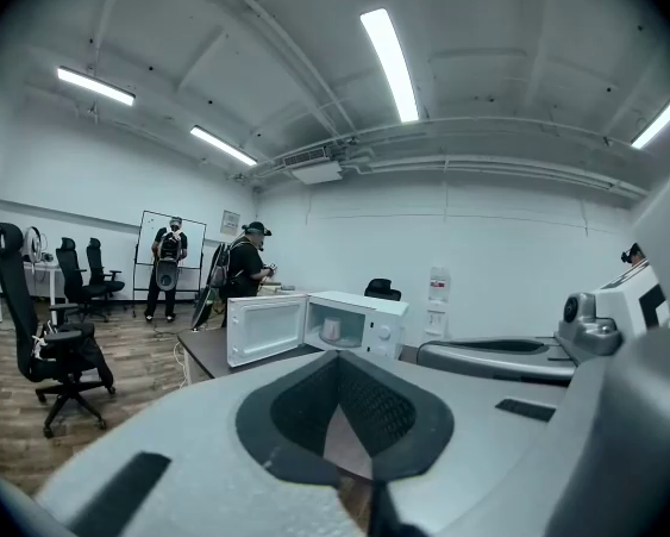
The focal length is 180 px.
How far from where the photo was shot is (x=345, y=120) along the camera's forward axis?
2416 mm

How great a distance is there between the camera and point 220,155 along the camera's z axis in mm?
3000

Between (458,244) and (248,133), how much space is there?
4.062 meters

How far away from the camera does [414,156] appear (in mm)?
2221

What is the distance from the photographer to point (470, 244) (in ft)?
7.378

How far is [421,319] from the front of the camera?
251.9cm

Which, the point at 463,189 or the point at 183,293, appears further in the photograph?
the point at 183,293

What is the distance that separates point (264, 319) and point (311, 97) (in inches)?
108.49

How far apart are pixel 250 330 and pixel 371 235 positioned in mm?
2703

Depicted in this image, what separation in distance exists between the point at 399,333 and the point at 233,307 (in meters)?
0.589

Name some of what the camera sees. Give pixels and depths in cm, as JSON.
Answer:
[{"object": "cup", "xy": [330, 331], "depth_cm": 80.5}]

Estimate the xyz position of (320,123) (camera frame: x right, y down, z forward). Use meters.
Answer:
(-0.236, -2.377, 2.444)

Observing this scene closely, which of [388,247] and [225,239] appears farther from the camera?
[225,239]

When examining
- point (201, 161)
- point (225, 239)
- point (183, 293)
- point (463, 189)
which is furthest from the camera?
point (225, 239)

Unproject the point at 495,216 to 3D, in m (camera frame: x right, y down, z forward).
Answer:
(2.379, -0.764, 2.071)

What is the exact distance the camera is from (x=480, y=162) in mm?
1824

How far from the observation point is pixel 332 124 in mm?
2372

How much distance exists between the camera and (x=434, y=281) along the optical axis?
7.591ft
